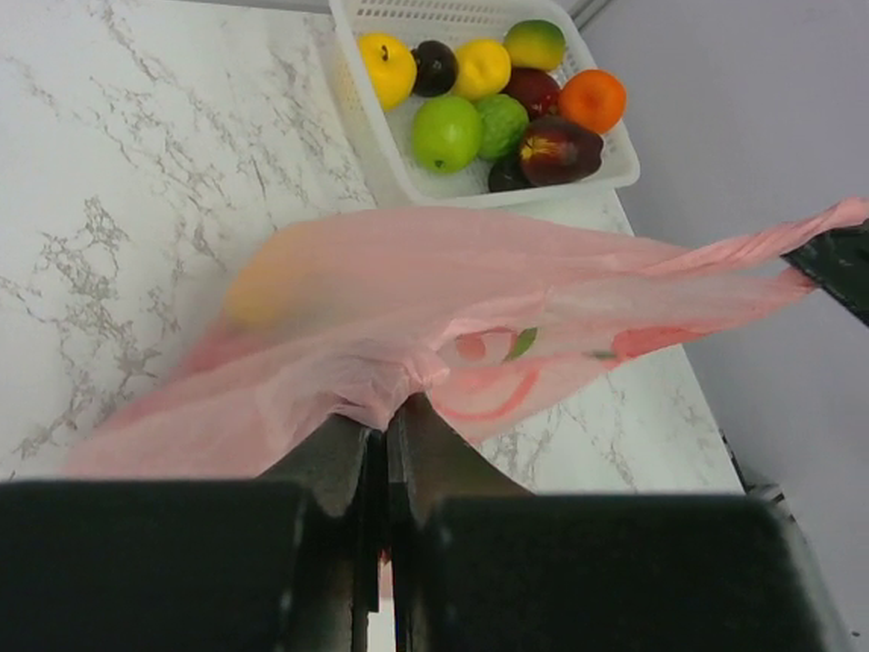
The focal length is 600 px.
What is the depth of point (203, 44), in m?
0.61
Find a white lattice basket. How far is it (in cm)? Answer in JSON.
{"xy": [419, 12], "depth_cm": 65.9}
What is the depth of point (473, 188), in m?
0.70
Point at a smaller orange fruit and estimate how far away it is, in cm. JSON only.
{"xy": [593, 96], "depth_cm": 67.0}
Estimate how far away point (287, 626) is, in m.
0.04
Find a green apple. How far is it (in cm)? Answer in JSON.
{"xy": [446, 141], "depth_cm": 62.4}
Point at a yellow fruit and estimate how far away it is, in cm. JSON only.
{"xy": [483, 59], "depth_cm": 69.7}
